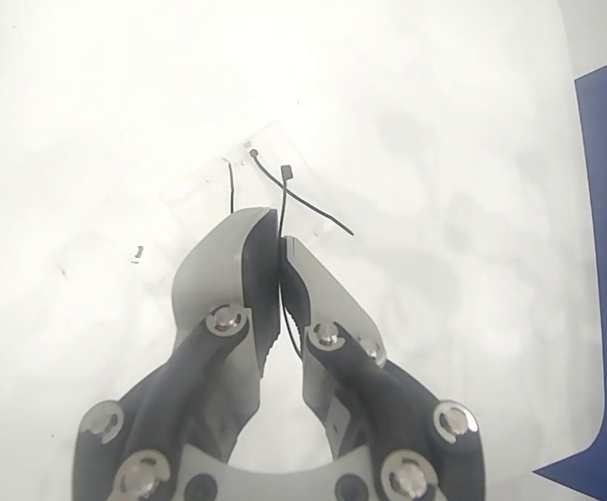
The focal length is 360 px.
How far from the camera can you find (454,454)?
6.9cm

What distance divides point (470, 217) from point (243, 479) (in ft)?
1.153

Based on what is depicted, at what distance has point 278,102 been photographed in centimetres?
28.1

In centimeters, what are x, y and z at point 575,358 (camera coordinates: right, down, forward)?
(30.9, 12.3, 41.1)

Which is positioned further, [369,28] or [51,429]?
[369,28]

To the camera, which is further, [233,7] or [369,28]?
[369,28]

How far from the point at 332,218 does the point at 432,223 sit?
0.105 meters

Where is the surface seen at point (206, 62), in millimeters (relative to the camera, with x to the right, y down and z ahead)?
(-72, -140, 259)

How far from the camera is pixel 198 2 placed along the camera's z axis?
0.261 m

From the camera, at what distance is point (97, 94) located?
225 mm

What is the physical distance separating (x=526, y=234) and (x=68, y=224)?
42.7 centimetres

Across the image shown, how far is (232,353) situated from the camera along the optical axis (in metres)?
0.080

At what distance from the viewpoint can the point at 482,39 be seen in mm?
398

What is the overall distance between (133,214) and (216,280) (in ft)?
0.538

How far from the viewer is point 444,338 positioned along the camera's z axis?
0.326 metres

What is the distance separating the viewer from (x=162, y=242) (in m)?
0.233

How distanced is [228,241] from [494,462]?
0.373 m

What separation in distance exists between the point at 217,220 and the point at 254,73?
12.2cm

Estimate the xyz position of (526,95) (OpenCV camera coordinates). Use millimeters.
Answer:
(262, -181, 420)

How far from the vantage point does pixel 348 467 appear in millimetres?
63

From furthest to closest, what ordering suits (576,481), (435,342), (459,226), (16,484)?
(576,481) → (459,226) → (435,342) → (16,484)

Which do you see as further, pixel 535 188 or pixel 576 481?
pixel 576 481

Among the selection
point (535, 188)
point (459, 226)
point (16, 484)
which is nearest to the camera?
point (16, 484)
